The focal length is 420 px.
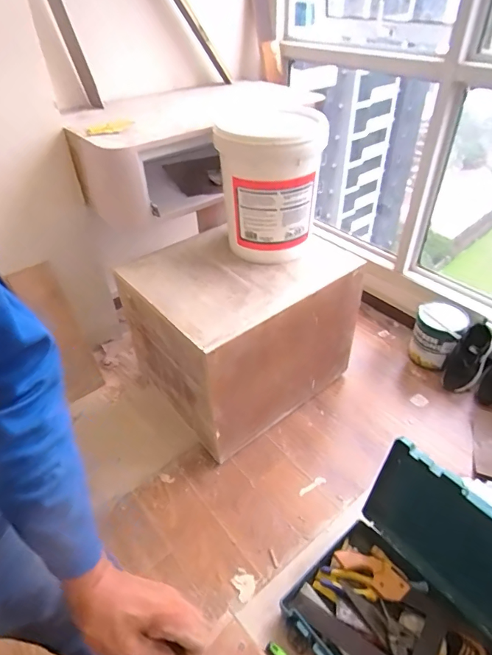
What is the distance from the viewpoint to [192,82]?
63.06 inches

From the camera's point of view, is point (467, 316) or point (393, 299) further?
point (393, 299)

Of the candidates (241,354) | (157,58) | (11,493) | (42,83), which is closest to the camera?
(11,493)

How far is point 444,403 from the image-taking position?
4.898 ft

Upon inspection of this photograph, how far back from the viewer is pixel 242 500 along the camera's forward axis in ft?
4.038

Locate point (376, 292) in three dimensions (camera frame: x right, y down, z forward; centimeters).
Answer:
(59.3, -15.9, 188.6)

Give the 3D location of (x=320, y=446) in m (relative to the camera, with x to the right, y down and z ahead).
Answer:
(0.246, 0.391, 1.366)

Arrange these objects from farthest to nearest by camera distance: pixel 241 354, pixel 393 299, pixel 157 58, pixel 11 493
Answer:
pixel 393 299 → pixel 157 58 → pixel 241 354 → pixel 11 493

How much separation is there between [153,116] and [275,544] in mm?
1401

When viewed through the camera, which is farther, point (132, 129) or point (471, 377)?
point (471, 377)

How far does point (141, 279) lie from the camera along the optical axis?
1.205m

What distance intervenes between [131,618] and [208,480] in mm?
906

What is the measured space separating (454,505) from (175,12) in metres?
1.665

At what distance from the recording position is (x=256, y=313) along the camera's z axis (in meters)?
1.098

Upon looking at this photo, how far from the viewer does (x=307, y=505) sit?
121.3cm

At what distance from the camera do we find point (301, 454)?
1.348 m

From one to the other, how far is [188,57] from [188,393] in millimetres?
1234

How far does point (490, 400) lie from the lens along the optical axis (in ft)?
4.805

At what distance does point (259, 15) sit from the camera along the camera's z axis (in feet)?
5.287

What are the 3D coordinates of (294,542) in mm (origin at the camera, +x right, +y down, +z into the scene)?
(131, 584, 1130)

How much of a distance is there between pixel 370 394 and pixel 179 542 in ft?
2.745

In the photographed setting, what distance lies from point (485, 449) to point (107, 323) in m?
1.418

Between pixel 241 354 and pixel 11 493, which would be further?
pixel 241 354
